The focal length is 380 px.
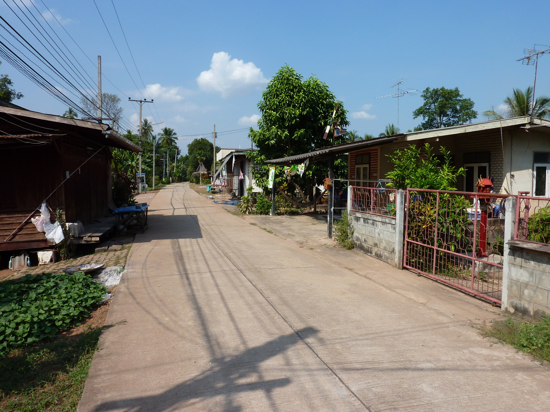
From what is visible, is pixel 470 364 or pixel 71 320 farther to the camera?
pixel 71 320

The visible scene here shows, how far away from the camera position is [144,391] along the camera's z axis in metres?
3.56

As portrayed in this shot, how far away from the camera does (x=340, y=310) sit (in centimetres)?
577

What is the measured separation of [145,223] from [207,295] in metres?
9.26

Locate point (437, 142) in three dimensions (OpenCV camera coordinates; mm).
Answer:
(5384, -2091, 12625)

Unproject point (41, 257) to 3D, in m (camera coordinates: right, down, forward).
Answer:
(-5.77, 1.28, 9.40)

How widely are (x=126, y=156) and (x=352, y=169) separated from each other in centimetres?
2150

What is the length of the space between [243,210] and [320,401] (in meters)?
17.2

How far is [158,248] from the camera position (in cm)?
1062

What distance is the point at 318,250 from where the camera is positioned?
419 inches

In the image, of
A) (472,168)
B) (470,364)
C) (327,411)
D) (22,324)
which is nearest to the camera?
(327,411)

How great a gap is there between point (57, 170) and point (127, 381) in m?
7.82

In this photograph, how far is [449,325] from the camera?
521 cm

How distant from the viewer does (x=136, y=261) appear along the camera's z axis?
29.4 ft

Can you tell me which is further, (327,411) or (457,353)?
(457,353)

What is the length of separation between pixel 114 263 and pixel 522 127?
425 inches

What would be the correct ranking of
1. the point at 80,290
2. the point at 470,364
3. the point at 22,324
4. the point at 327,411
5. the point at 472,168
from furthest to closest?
the point at 472,168, the point at 80,290, the point at 22,324, the point at 470,364, the point at 327,411

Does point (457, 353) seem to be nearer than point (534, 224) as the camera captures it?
Yes

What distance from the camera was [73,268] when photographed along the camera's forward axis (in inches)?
318

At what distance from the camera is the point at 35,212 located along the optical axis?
956 centimetres

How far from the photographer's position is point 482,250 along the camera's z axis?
6617 millimetres

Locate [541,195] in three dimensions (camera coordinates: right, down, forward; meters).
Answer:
(7.77, -0.30, 11.10)

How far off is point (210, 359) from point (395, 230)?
5.52 metres
